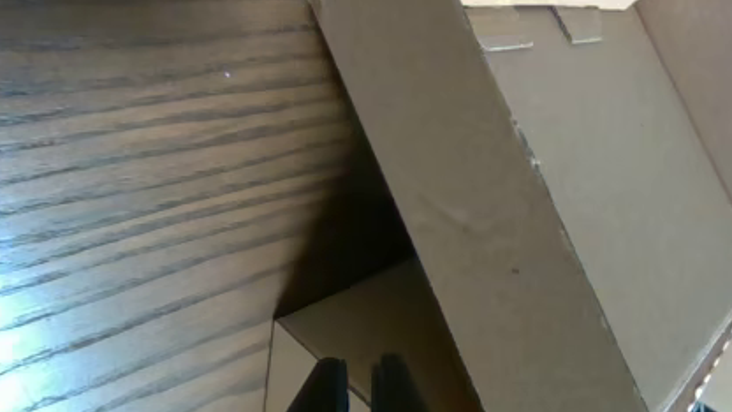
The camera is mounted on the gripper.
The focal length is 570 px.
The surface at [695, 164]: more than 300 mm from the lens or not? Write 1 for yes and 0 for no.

0

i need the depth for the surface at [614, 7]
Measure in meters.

0.247 m

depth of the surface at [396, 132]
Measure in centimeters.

13.0 cm

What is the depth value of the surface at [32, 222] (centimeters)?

11.3 cm

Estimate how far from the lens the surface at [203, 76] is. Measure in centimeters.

12.6 cm

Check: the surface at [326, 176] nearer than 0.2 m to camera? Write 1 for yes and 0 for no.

1

